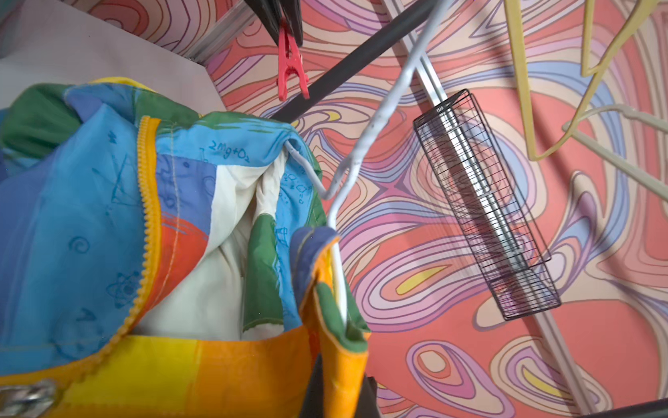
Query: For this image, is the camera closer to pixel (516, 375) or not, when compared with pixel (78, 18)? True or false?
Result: false
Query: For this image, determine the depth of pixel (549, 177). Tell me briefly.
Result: It's about 574 mm away.
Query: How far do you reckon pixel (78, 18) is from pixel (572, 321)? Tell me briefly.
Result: Estimated: 1075 mm.
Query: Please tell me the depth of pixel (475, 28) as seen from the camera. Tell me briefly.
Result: Estimated at 570 mm.
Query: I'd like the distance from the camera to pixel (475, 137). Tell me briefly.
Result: 599 mm from the camera.
